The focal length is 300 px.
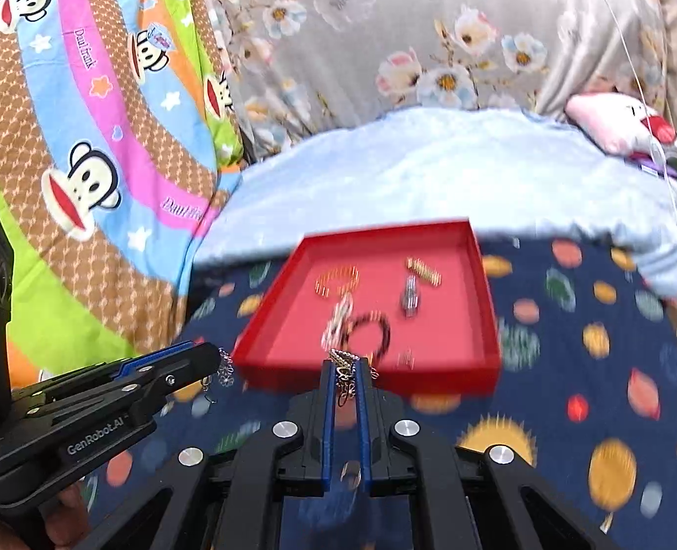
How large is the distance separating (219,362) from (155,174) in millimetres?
686

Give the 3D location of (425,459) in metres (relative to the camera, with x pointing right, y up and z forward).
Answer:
(0.021, -0.045, 0.063)

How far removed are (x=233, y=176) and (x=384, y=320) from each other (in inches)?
29.24

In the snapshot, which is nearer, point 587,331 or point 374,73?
point 587,331

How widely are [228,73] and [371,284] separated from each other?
3.377ft

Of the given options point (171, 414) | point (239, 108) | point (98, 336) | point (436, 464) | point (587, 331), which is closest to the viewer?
point (436, 464)

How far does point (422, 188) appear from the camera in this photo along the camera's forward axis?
0.53m

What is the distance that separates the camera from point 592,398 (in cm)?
18.0

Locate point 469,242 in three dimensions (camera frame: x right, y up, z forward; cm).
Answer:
(16.8, 4.3, 36.9)

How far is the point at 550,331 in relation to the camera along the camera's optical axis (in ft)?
0.83

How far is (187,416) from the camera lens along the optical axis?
11.25 inches

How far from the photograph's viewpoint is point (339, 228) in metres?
0.48

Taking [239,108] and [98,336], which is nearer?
[98,336]

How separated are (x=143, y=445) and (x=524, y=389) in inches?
15.87

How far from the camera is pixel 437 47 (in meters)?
0.80

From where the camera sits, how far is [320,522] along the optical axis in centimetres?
17.3

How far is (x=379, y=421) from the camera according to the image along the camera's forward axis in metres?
0.08
